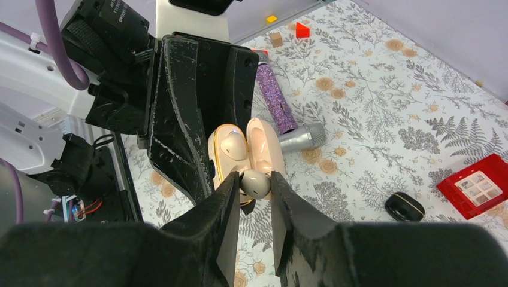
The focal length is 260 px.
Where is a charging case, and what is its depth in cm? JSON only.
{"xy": [240, 152], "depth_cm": 16.2}
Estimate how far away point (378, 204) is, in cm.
43.0
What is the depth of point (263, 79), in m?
0.570
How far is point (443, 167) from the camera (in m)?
0.444
